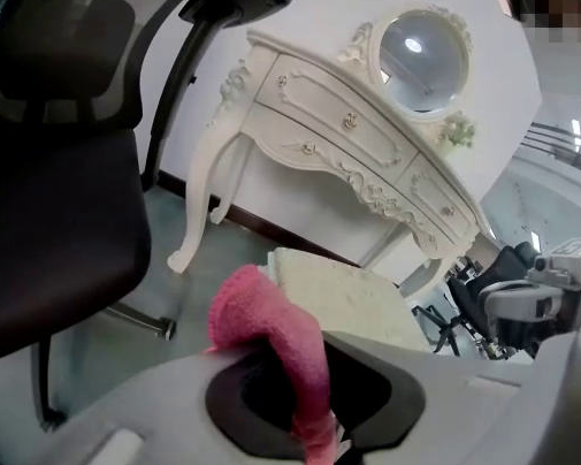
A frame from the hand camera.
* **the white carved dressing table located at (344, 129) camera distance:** 0.35 m
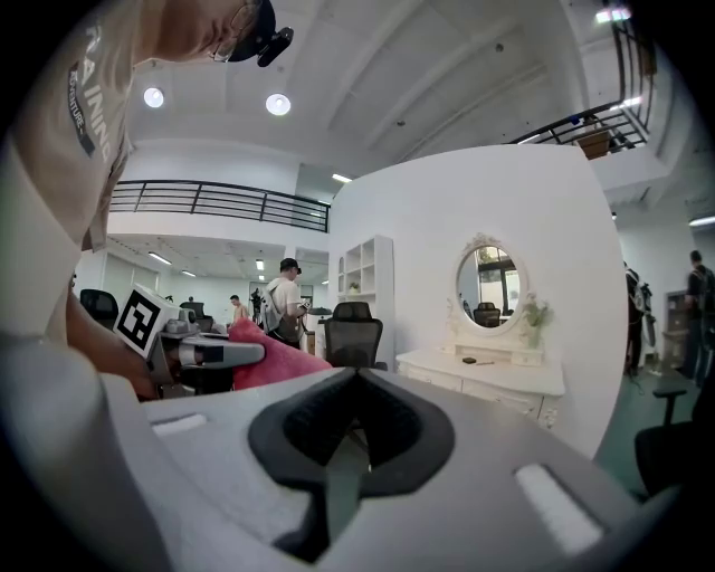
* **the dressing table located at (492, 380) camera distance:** 0.63 m
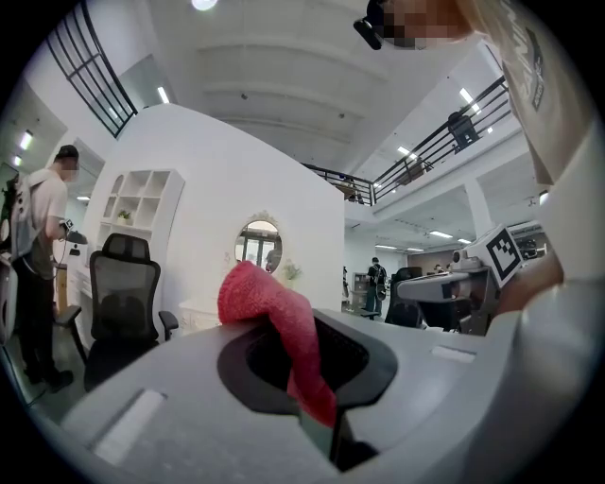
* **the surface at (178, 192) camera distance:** 1.23 m
